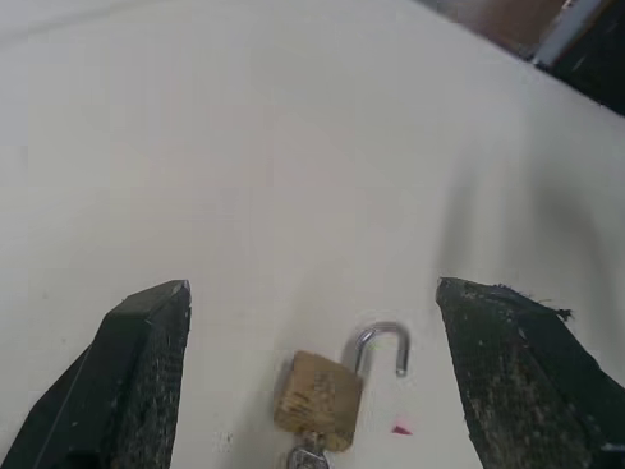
depth of pixel (349, 382)
Tell me briefly.
Answer:
Estimated at 16 cm.
From where this photo was taken, how far away is pixel (538, 398)? Answer in a sentence.
Answer:
The depth is 7 cm.
camera to pixel (506, 461) distance pls
Tell me briefly.
Answer:
Estimated at 7 cm.
Guess how far pixel (497, 294) is from the lens. Tell me briefly.
Answer:
Close to 9 cm.
Estimate how far from the lens pixel (537, 329) is. Tell me briefly.
Answer:
About 8 cm from the camera.
what depth is pixel (352, 419) at
Answer in a sentence.
Answer:
It's roughly 15 cm from the lens.
